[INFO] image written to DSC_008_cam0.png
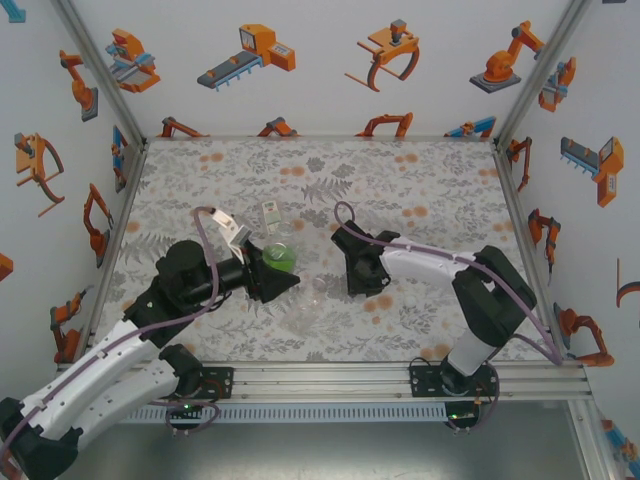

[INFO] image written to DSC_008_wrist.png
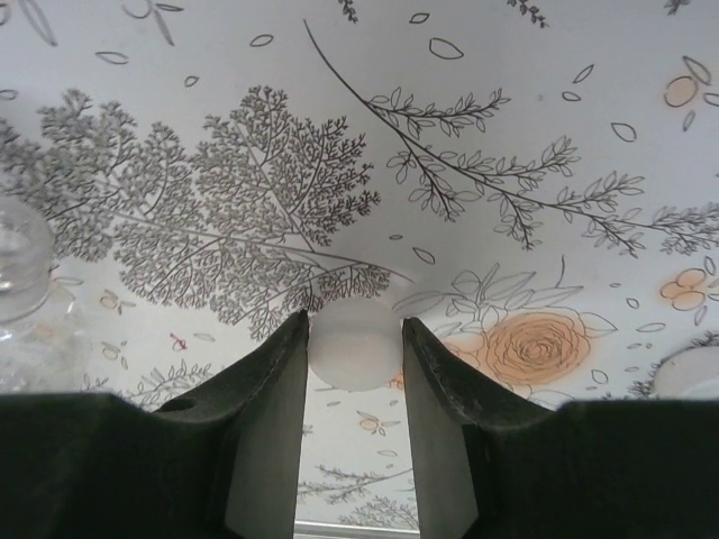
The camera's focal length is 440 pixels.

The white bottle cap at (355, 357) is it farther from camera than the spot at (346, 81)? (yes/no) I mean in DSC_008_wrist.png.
Yes
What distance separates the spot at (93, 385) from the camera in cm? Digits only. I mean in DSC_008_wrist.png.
18.7
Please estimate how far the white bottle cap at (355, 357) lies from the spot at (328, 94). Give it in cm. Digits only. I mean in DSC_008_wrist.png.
7.8
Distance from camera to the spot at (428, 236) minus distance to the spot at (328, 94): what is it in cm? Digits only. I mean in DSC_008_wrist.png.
2.3
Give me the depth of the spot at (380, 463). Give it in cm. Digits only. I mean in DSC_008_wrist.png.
21.1
